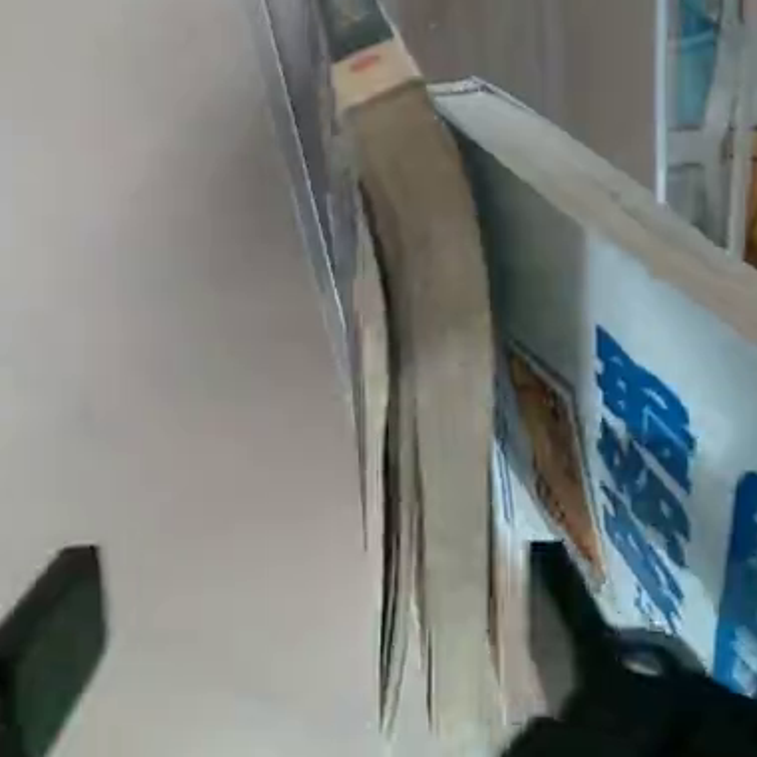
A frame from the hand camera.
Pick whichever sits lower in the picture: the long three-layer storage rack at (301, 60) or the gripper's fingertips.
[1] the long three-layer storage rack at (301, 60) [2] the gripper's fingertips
2

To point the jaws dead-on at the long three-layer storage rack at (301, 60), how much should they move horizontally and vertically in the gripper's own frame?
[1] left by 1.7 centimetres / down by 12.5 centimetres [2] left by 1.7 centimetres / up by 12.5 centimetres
2

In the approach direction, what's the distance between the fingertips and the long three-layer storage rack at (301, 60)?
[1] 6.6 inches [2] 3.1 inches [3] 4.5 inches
1

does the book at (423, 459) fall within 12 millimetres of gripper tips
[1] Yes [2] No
2

